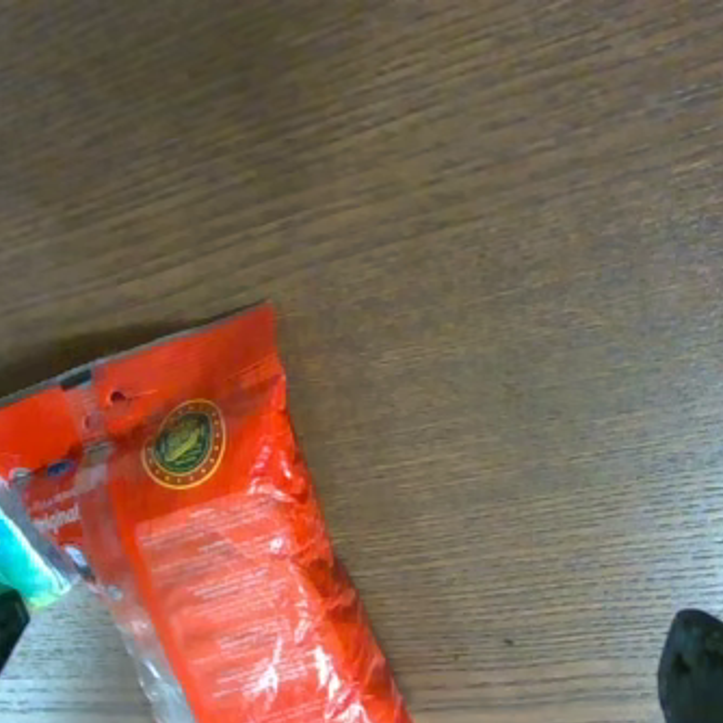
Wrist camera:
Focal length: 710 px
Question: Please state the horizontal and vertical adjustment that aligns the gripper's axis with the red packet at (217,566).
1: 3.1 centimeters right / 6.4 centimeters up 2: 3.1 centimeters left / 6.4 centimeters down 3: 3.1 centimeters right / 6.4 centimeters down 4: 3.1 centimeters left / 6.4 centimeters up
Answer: 2

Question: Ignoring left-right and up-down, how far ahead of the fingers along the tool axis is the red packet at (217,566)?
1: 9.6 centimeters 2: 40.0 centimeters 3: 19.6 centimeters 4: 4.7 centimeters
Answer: 1

